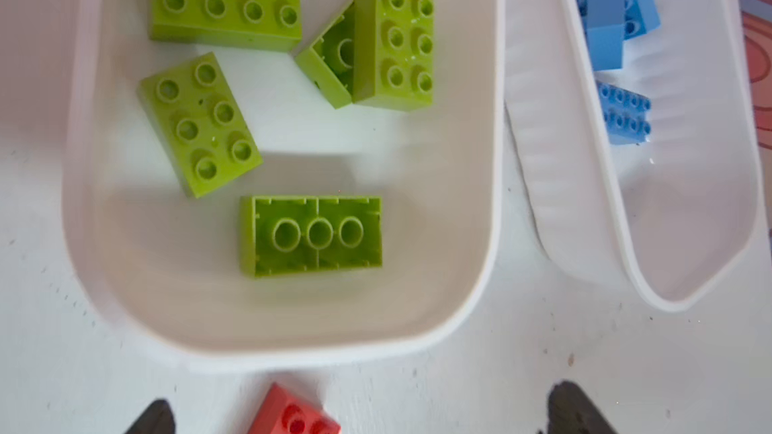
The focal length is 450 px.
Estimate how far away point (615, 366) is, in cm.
32.8
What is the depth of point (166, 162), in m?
0.19
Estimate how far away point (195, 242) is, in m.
0.20
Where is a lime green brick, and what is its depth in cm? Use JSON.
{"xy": [299, 234], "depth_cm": 19.4}
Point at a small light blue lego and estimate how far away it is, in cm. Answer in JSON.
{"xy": [625, 130], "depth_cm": 30.9}
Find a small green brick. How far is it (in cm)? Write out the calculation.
Pixel: (187, 99)
Edges: (162, 142), (238, 107)
Size in the image = √((238 − 162)² + (142 − 107)²) = 84 px
Actual size ≈ 3.2 cm
Distance = focal length × actual size / size in the image = 450 × 3.2 / 84 = 17.1 cm
